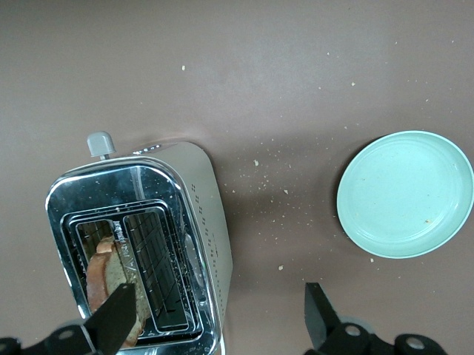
In photo terms, if a rope tied to the toaster is pulled leftwards, does the toaster move away from the centre or toward the centre? Answer in JSON.
Answer:
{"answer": "away from the centre"}
Nudging the toaster sideways with fingers on its left side in the camera's view: away from the gripper or toward the gripper? Answer in JSON.
Answer:
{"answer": "toward the gripper"}
